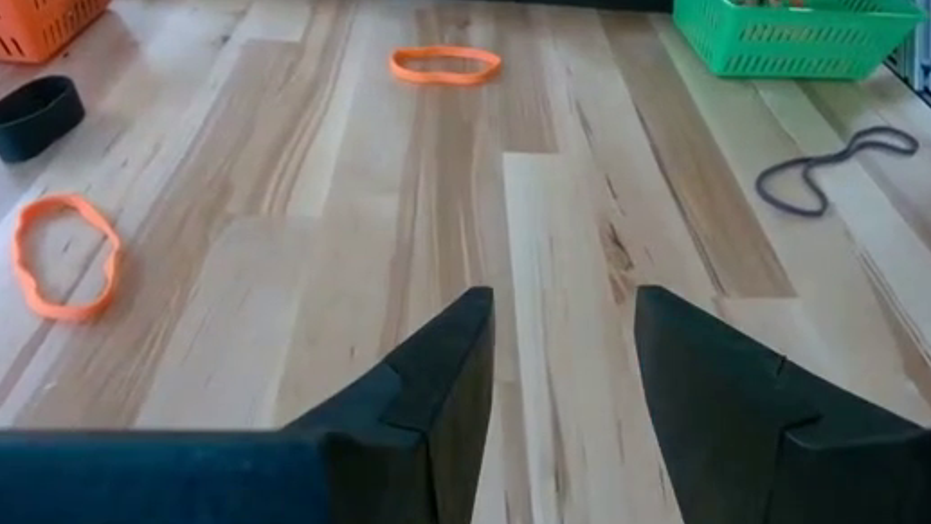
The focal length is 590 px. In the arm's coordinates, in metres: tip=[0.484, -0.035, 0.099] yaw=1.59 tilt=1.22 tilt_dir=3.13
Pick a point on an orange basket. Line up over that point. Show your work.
Orange basket: pixel (13, 13)
Spot straight below the gripper: below the picture
Offset right in the picture ≈ -0.280 m
Offset up in the picture ≈ 0.238 m
Picture right, in the arm's axes = (cos(yaw), sin(yaw)) = (cos(1.59), sin(1.59)) = (-0.019, 1.000)
Picture up, in the arm's axes = (-sin(yaw), cos(yaw)) = (-1.000, -0.019)
Move = offset right · picture right + offset up · picture up = -0.280 · (-0.019, 1.000) + 0.238 · (-1.000, -0.019) = (-0.233, -0.285) m
New position = tip + move = (0.484, -0.035) + (-0.233, -0.285) = (0.251, -0.320) m
Distance to move = √((-0.233)² + (-0.285)²) = 0.368 m
Lined up before moving (within 0.02 m)? 0.368 ≥ 0.02, so no
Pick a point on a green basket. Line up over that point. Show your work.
Green basket: pixel (829, 38)
Spot straight below the gripper: below the picture
Offset right in the picture ≈ 0.209 m
Offset up in the picture ≈ 0.312 m
Picture right, in the arm's axes = (cos(yaw), sin(yaw)) = (cos(1.59), sin(1.59)) = (-0.019, 1.000)
Picture up, in the arm's axes = (-sin(yaw), cos(yaw)) = (-1.000, -0.019)
Move = offset right · picture right + offset up · picture up = 0.209 · (-0.019, 1.000) + 0.312 · (-1.000, -0.019) = (-0.316, 0.203) m
New position = tip + move = (0.484, -0.035) + (-0.316, 0.203) = (0.168, 0.168) m
Distance to move = √((-0.316)² + 0.203²) = 0.376 m
Lined up before moving (within 0.02 m)? 0.376 ≥ 0.02, so no
